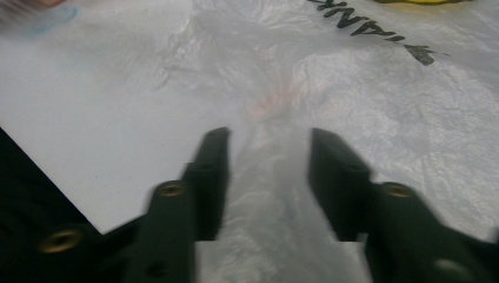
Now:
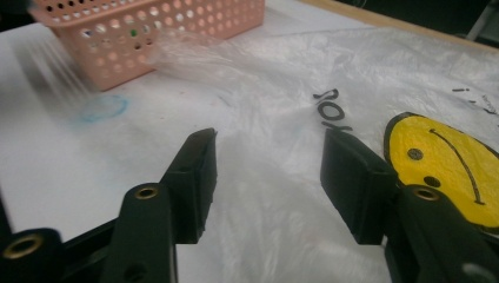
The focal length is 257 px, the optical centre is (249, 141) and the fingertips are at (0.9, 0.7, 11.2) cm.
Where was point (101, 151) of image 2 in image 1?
[59, 47]
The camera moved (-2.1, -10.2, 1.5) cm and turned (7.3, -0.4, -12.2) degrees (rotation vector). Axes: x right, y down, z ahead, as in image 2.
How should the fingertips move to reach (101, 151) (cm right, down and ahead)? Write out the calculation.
In image 1: (59, 47)
Lens distortion: small
Corrected for the turn = (59, 47) rotated by (-7.3, 0.4, 12.2) degrees = (90, 47)
Shift in y = 47 - 151 = -104 px
Pixels from centre = 47 - 141 = -94 px
Depth = (focal length · move down - pixels from centre · move ahead) / shift = (257 · (-10.2) - (-94) · 1.5) / (-104) = (-2621.4 - (-141)) / (-104) = -2480.4 / (-104) = 23.9 cm
Right of the camera = (x - centre x) · depth / focal length = (101 - 249) · 23.9 / 257 = -13.8 cm
Down from the camera = (y - centre y) · depth / focal length = (151 - 141) · 23.9 / 257 = 0.9 cm
From the fingertips = (right, down, depth) - fingertips = (-13.8, 0.9, 23.9) - (0.9, 0.7, 11.2) = (-14.7, 0.2, 12.7) cm
Between the fingers? no
